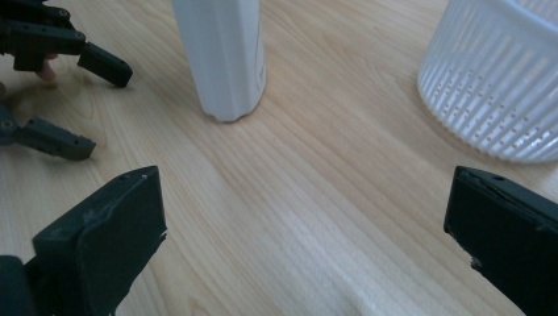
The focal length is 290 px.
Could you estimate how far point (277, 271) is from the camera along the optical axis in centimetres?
16.2

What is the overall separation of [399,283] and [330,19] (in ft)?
0.916

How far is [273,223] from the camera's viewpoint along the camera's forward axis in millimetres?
180

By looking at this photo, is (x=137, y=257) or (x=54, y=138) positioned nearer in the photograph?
(x=137, y=257)

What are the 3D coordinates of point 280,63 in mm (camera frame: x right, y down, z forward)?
(2, -90, 275)

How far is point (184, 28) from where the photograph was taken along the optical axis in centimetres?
17.3

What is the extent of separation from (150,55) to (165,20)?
0.069m

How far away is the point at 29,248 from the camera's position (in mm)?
175

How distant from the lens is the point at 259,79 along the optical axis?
0.226 m

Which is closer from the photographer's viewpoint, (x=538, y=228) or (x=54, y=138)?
(x=538, y=228)

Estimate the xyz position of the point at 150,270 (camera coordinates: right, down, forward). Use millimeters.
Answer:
(-74, 65, 165)

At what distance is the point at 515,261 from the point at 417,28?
12.09 inches

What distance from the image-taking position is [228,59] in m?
0.188

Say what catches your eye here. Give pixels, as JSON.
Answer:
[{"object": "white mesh basket", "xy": [494, 79]}]

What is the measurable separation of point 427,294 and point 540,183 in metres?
0.117

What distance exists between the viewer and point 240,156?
21.2 centimetres

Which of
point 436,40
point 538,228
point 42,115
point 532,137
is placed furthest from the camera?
point 42,115

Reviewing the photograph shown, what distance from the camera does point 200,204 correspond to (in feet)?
0.620
